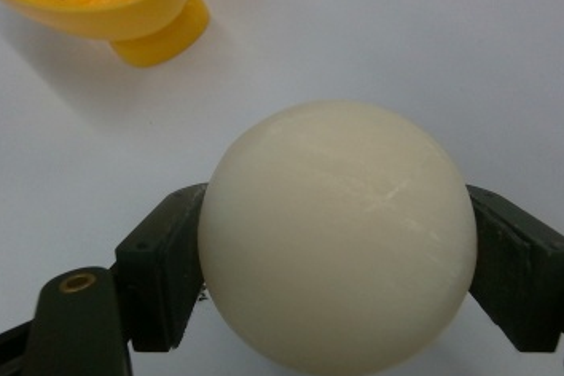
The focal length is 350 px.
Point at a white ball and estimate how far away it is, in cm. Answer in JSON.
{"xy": [338, 228], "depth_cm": 7.4}
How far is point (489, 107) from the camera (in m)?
0.15
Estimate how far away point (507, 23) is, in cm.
16.5
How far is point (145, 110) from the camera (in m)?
0.17
